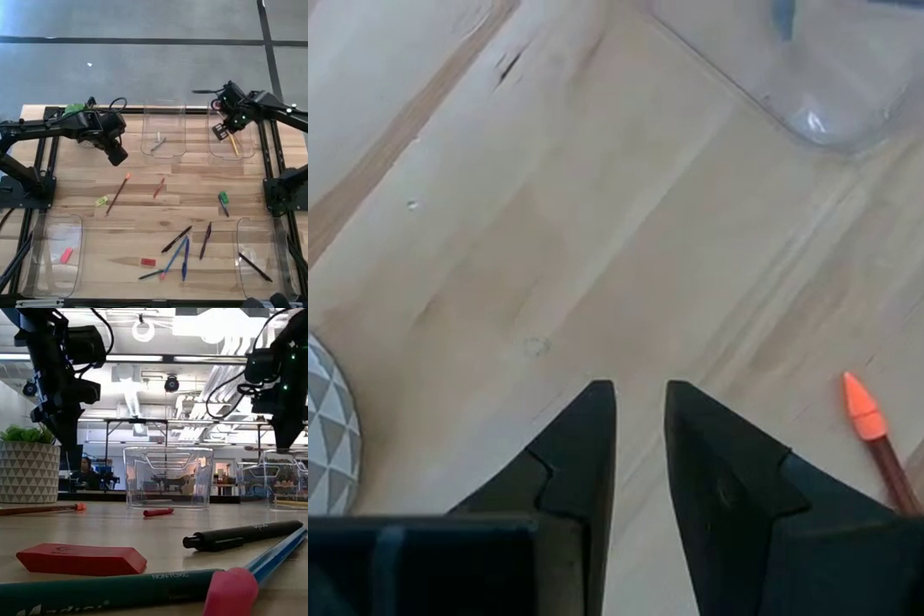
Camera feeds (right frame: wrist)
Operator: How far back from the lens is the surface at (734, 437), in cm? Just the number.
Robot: 8.0
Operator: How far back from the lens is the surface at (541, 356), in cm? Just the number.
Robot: 20.9
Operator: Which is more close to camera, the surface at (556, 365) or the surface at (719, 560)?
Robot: surface at (719, 560)
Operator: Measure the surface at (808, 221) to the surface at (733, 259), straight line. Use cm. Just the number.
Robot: 3.2
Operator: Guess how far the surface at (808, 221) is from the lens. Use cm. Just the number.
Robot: 21.0
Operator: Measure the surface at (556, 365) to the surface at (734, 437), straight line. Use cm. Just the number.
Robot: 13.5
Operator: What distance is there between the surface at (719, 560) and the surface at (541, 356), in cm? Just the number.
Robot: 14.1
